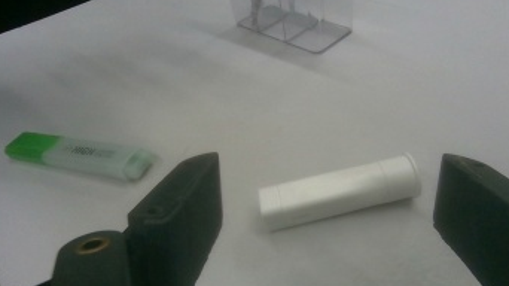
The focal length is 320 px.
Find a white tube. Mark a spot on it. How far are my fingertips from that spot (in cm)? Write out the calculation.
Where the fingertips would meet: pixel (324, 169), depth ≈ 11.2 cm
White tube: pixel (340, 191), depth ≈ 17.7 cm
Ahead = object depth - fingertip depth = 17.7 - 11.2 = 6.5 cm
Right of the fingertips ≈ 1.4 cm
Down from the fingertips ≈ 1.6 cm
Total distance = √(ahead² + right² + down²) = √(6.5² + 1.4² + 1.6²) = 6.8 cm
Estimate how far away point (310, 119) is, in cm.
24.9
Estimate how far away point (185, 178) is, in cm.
8.2
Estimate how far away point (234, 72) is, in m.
0.31
